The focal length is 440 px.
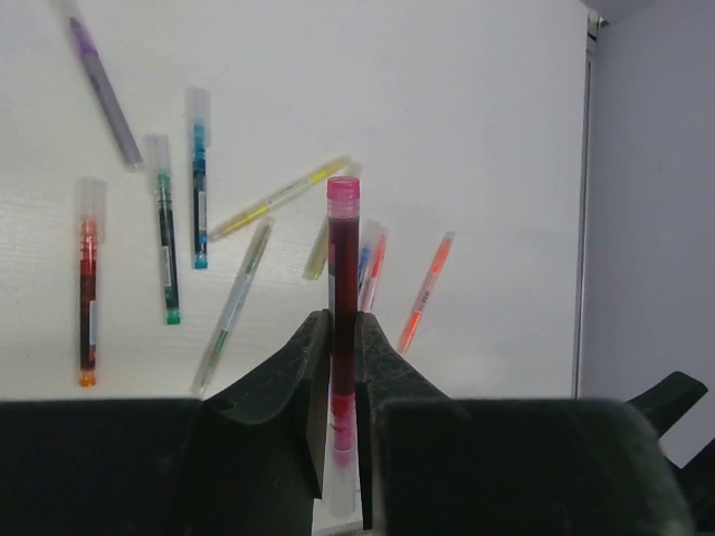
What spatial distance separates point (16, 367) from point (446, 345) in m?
0.38

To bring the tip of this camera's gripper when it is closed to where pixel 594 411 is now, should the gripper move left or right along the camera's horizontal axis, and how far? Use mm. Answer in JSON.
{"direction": "right", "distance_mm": 24}

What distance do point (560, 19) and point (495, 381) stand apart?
20.53 inches

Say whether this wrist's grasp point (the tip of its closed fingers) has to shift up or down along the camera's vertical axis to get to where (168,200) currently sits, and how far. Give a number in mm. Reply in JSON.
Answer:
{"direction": "up", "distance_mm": 71}

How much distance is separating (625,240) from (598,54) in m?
0.32

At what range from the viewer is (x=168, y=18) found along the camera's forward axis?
32.7 cm

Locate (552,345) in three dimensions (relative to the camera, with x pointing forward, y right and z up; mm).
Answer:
(599, 264, -98)

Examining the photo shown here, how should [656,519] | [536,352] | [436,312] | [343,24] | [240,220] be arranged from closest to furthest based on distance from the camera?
1. [656,519]
2. [240,220]
3. [343,24]
4. [436,312]
5. [536,352]

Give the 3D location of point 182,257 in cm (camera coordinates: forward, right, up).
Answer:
(33.1, -13.5, 1.3)

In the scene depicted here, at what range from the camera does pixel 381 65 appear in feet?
1.44

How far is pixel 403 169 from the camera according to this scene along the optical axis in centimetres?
45.4

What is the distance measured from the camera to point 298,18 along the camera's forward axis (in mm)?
389

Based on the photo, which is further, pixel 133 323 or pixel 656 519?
pixel 133 323

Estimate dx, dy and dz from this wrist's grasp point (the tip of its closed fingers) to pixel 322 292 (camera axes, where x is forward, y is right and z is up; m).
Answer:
(0.248, -0.029, 0.000)

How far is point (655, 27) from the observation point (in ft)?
2.13

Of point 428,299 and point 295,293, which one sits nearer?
point 295,293

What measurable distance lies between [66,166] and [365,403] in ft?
1.01

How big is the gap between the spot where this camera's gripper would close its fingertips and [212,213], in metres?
0.23

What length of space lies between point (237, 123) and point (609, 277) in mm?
585

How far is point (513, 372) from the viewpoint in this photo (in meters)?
0.55

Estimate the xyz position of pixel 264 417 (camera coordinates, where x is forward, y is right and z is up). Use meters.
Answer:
(0.062, -0.014, -0.020)

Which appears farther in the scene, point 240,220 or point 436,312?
point 436,312

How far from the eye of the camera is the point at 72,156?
29.2 centimetres

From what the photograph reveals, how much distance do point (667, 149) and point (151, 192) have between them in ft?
2.21

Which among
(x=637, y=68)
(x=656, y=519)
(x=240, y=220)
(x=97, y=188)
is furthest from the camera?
(x=637, y=68)

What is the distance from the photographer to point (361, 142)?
1.392 ft

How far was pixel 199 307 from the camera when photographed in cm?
33.8
